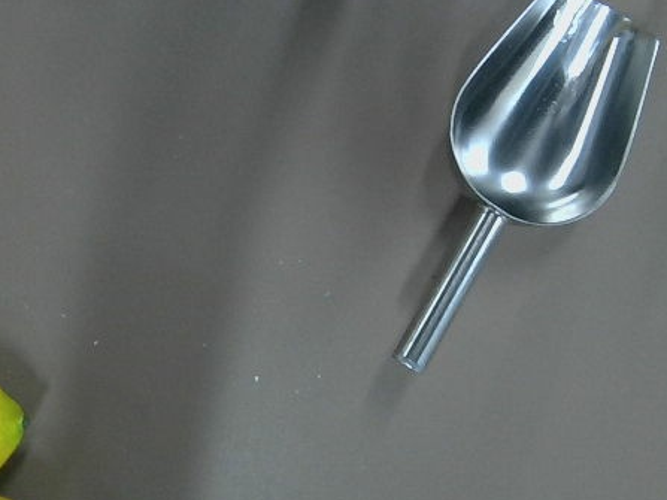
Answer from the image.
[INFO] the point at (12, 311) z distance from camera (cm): 40.7
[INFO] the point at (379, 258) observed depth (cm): 41.1
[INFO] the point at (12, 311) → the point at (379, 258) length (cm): 22.0
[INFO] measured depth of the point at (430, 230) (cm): 41.1
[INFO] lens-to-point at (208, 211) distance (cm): 40.6
